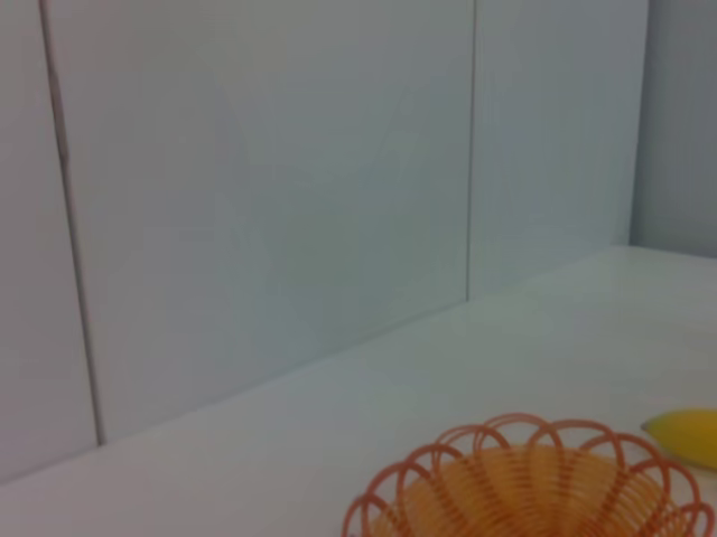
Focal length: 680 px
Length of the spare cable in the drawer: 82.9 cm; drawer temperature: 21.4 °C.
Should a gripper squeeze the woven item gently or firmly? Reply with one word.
Gently
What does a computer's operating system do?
It manages the computer's hardware and lets other programs run on it.
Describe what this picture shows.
An orange-brown woven container with a looped rim sits on a white surface beside pale panels, with a yellow item partly in view at the right edge.
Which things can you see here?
I can see a woven basket, part of a yellow object that looks like a banana, a white surface and pale wall panels.
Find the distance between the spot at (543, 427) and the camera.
36.4 cm
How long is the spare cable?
The spare cable is 82.9 cm long.
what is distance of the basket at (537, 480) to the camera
34.7 cm
